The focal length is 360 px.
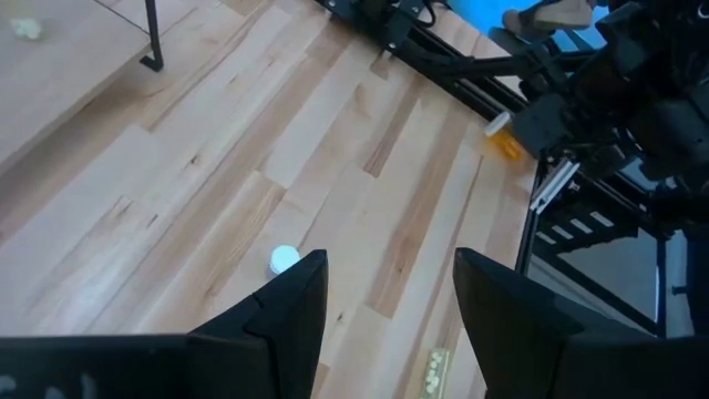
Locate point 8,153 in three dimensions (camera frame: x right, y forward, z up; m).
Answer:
(-0.286, 0.291, 0.041)

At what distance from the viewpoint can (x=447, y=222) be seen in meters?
0.485

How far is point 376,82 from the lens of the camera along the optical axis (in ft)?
1.736

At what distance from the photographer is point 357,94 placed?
50.8 cm

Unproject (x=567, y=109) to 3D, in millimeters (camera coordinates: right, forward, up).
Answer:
(221, 375, 99)

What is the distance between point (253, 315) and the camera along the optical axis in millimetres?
65

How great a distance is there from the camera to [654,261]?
1.899m

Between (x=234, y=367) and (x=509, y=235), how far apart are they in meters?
0.526

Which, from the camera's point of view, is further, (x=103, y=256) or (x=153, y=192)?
(x=153, y=192)

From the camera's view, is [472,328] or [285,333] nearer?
[285,333]

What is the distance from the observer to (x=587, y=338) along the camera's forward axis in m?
0.056

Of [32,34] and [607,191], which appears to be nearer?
[32,34]

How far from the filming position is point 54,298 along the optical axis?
30.4 centimetres

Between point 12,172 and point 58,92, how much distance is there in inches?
3.33

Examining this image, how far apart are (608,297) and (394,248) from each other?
1712 mm

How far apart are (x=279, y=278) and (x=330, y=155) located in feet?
1.244

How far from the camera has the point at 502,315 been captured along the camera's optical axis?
0.077 m

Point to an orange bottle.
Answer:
(504,137)
